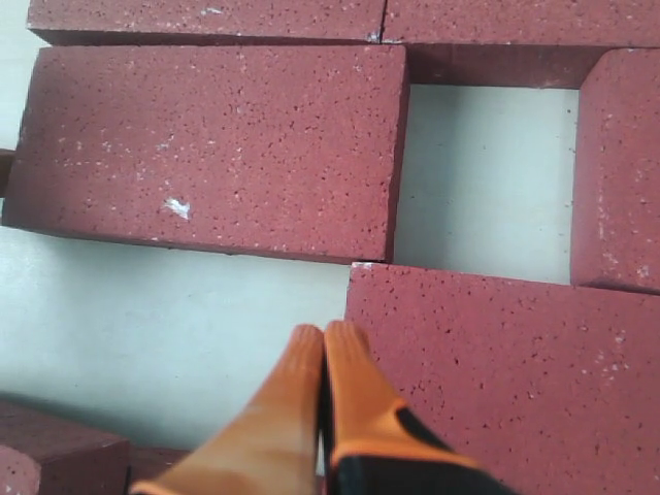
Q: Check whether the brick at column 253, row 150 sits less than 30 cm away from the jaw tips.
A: yes
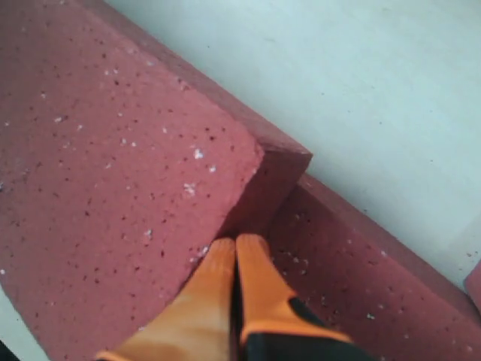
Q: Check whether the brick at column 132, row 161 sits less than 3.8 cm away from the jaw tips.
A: no
